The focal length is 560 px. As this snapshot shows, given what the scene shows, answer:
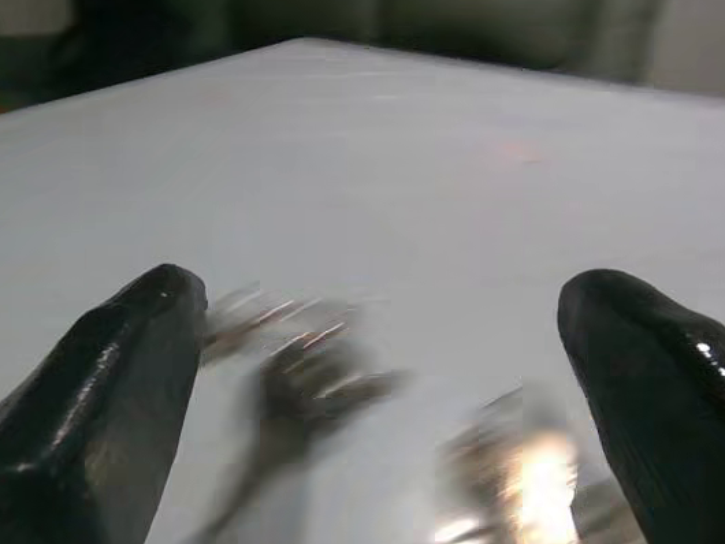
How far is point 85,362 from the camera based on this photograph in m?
0.065

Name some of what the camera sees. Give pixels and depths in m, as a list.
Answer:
- keys (300,364): 0.181 m

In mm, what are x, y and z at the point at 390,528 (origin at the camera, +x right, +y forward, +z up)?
(7, 135, -62)

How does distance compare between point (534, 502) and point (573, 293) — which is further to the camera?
point (534, 502)

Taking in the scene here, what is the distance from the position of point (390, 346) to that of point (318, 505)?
6.5cm

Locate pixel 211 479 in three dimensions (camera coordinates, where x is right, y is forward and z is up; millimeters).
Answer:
(-39, 144, -54)

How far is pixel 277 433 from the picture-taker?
158mm

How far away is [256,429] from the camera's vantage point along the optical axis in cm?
15.9

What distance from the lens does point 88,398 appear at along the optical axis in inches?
2.39

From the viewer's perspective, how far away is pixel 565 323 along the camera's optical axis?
10.5 cm

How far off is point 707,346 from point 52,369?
0.259 ft

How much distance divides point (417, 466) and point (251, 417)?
0.050m

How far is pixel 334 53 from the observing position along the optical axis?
0.766m

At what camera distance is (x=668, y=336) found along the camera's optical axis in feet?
0.242

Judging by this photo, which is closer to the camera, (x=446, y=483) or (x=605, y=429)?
(x=605, y=429)

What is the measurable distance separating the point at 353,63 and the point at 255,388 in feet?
2.127

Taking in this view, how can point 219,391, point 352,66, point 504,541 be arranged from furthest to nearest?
point 352,66, point 219,391, point 504,541

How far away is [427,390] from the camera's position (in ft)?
0.573
